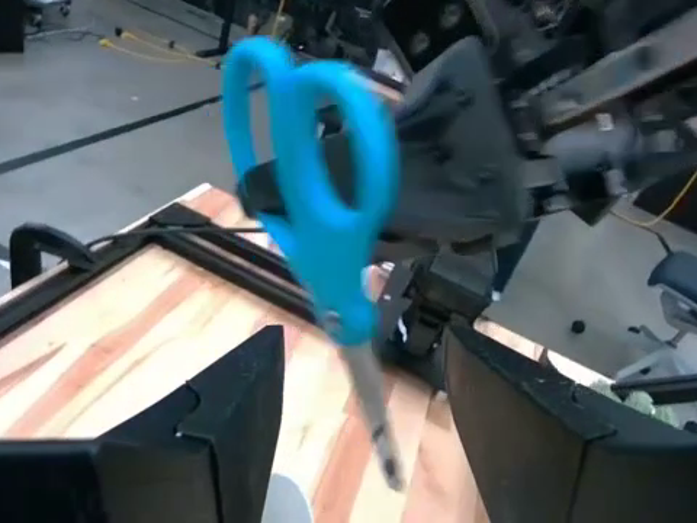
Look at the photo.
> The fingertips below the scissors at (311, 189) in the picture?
Yes.
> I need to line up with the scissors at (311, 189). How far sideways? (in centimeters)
1.4 cm to the left.
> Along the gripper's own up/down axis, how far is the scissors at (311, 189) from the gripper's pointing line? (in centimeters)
3.5 cm up.
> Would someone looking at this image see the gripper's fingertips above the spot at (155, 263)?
No.
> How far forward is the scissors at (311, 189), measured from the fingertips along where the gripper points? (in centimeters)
Around 1.3 cm.
